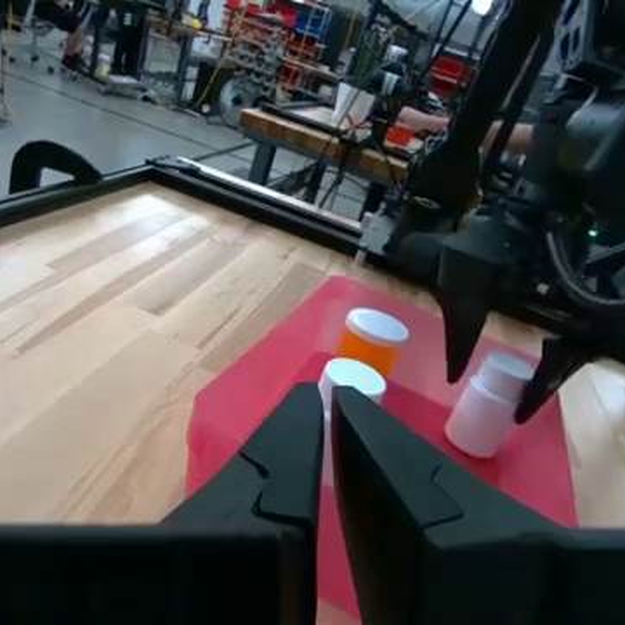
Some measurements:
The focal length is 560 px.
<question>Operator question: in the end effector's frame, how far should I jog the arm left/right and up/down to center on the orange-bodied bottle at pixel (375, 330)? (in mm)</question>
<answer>Move the gripper 54 mm to the right and 84 mm down.</answer>
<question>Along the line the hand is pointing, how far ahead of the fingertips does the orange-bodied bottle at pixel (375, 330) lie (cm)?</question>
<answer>26.4 cm more.</answer>
